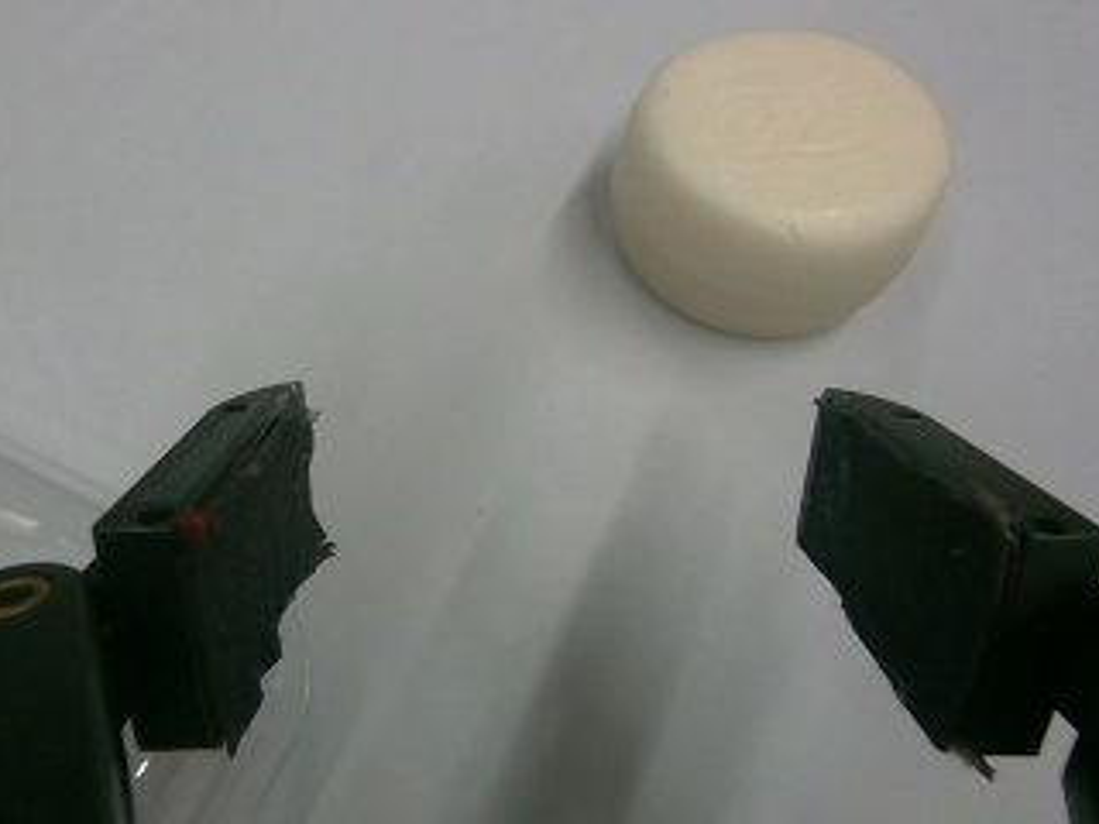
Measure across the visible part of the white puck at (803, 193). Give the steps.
Physical size ≈ 6.1 cm
Endpoints: (626, 122), (919, 240)
Apparent size = √((919 − 626)² + (240 − 122)²) = 316 px
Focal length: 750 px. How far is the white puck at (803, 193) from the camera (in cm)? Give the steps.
Depth = focal length × physical size ÷ apparent size = 750 × 6.1 ÷ 316 = 14.5 cm
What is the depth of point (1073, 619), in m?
0.067
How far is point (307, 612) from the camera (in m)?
0.139
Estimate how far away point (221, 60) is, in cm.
20.4
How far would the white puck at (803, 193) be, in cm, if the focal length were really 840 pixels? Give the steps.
Depth = focal length × physical size ÷ apparent size = 840 × 6.1 ÷ 316 = 16.2 cm
